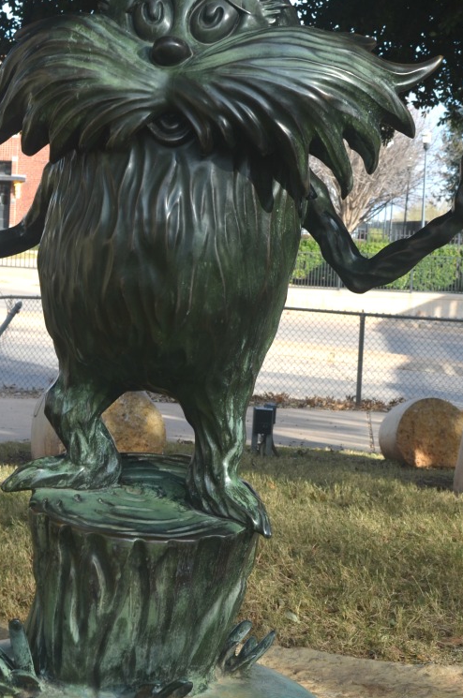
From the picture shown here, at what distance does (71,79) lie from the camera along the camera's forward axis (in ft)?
8.60

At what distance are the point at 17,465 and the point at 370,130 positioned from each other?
5.56 m

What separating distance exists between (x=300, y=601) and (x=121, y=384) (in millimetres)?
2206

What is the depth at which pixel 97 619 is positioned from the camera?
283 cm

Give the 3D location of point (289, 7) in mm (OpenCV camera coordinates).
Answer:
(166, -983, 2920)

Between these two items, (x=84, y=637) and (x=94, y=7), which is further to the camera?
(x=94, y=7)

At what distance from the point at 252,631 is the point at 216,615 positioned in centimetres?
162

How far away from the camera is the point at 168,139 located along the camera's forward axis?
8.69 ft

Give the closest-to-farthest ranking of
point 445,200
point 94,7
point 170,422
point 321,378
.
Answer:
point 94,7 < point 170,422 < point 321,378 < point 445,200

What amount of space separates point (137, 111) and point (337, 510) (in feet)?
13.9

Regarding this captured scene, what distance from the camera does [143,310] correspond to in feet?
8.89

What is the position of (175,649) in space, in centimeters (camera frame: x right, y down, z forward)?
(-16, 84, 289)

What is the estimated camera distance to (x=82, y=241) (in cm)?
272

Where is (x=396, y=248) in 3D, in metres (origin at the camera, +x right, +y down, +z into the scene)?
(0.48, -0.29, 2.99)

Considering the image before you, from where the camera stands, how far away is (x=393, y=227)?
5330 cm

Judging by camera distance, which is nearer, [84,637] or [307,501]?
[84,637]

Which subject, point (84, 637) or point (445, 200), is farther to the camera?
point (445, 200)

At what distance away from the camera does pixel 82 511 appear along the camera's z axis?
2851 millimetres

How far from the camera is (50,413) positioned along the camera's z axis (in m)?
2.98

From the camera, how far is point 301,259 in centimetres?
2854

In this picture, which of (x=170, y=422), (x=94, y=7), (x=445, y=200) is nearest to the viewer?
(x=94, y=7)

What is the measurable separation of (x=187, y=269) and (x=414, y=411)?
6.65 meters

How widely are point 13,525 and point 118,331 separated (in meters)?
3.20
